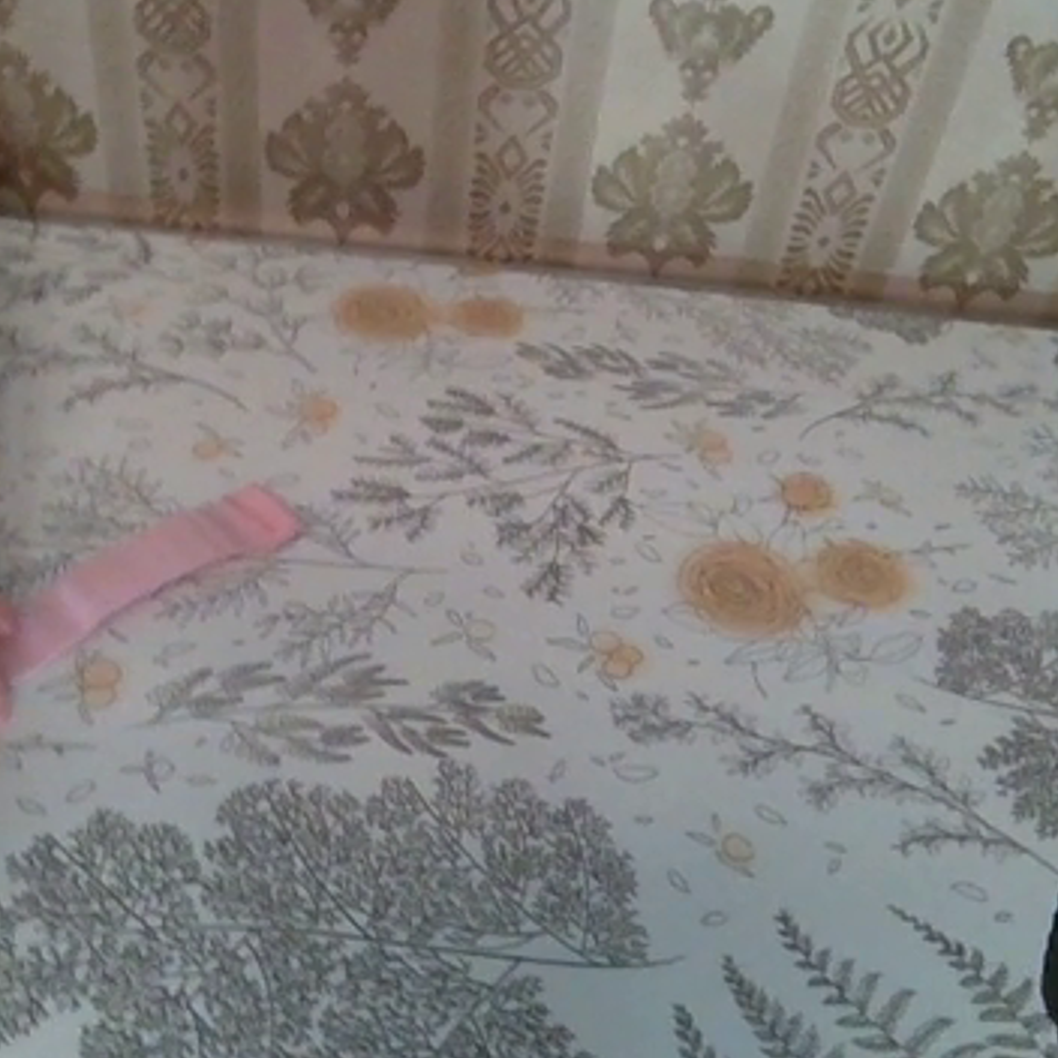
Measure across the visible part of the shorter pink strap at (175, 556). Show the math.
Actual size ≈ 9.4 cm
Opposite edges: (1, 644), (283, 503)
Apparent size = sqrt((283 - 1)^2 + (644 - 503)^2) = 315 px
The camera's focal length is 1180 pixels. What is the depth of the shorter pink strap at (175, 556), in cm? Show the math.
Distance from the camera = focal length * actual size / apparent size = 1180 * 9.4 / 315 = 35.2 cm
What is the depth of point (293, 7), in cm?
46.4
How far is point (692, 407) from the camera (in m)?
0.436
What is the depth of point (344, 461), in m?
0.396
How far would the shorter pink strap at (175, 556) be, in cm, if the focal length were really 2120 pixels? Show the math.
Distance from the camera = focal length * actual size / apparent size = 2120 * 9.4 / 315 = 63.3 cm
